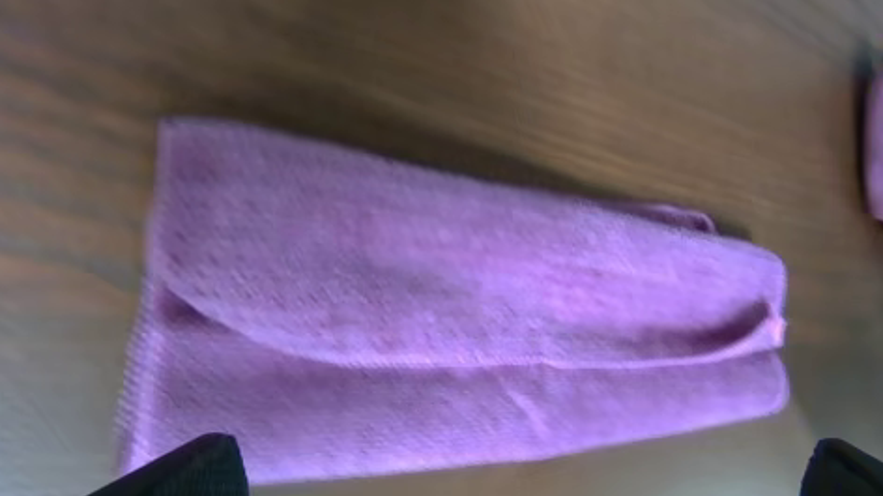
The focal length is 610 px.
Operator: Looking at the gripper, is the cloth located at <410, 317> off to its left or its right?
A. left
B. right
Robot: A
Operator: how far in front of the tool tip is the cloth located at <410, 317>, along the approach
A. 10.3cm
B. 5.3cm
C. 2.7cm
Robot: A
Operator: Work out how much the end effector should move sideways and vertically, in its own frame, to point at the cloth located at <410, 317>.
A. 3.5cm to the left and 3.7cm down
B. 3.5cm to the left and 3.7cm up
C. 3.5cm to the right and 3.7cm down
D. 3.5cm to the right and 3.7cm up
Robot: A
